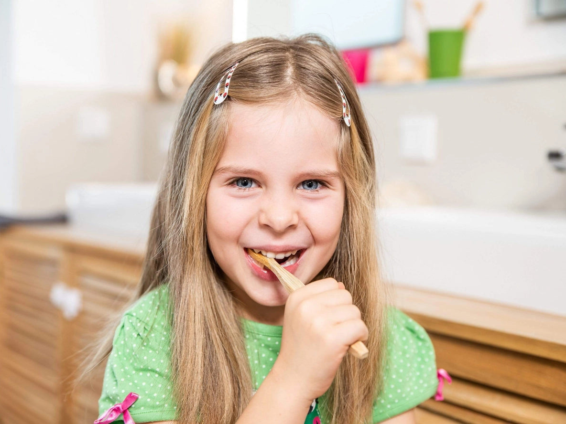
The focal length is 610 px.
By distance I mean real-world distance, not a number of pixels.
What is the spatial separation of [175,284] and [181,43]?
1506 mm

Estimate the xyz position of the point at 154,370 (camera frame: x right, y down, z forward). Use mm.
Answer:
(-157, 195, 743)

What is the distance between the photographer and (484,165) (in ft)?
4.36

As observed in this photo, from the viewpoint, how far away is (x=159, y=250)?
839mm

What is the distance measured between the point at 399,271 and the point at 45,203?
1.38m

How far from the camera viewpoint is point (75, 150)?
81.0 inches

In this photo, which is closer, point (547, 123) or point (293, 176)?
point (293, 176)

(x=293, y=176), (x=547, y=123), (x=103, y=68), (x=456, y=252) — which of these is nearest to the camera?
(x=293, y=176)

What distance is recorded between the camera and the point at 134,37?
2.13 m

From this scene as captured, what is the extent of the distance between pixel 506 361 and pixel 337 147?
0.34 m

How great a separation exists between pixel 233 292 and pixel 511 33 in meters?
0.93

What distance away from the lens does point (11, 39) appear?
1.91 meters

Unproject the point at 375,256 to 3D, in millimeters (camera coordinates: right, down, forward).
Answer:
(127, 61, 837)

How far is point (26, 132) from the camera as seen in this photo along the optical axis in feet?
6.41

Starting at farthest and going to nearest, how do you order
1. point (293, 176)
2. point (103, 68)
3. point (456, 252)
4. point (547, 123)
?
point (103, 68), point (547, 123), point (456, 252), point (293, 176)

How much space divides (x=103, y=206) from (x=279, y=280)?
111 centimetres

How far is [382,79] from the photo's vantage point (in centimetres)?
154

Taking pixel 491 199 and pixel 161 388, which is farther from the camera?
pixel 491 199

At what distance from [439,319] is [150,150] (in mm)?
1588

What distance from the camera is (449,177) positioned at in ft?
4.54

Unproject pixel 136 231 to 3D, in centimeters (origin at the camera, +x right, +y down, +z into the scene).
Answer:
(-37, 5, 154)

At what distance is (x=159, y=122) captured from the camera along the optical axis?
7.09ft

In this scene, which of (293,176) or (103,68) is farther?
(103,68)
